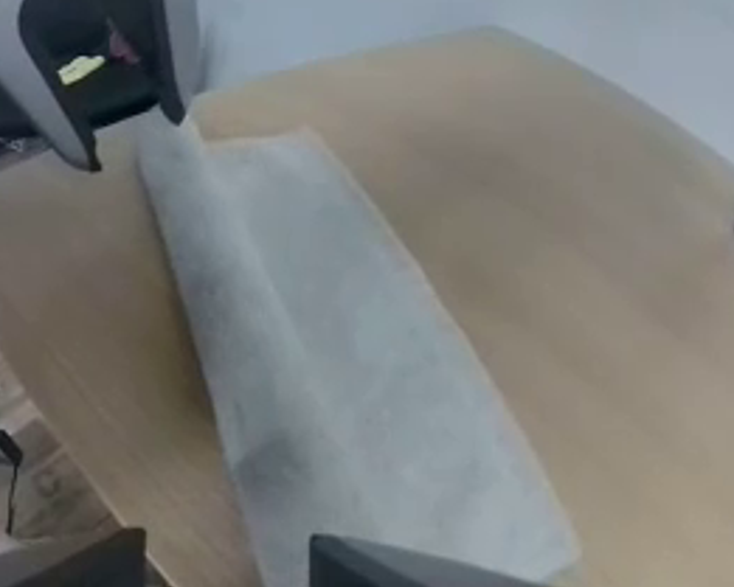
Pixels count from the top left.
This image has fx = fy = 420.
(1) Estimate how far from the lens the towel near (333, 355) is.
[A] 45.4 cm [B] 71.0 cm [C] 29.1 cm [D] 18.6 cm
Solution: D
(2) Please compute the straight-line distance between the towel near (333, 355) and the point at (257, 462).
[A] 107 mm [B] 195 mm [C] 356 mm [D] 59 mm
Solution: D
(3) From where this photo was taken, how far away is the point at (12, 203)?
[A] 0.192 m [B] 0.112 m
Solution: A
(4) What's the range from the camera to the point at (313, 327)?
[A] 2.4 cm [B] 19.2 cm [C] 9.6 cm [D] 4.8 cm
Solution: B
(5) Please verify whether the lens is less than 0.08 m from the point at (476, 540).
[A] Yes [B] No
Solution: B
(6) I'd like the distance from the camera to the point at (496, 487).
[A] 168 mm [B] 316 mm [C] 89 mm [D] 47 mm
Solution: A
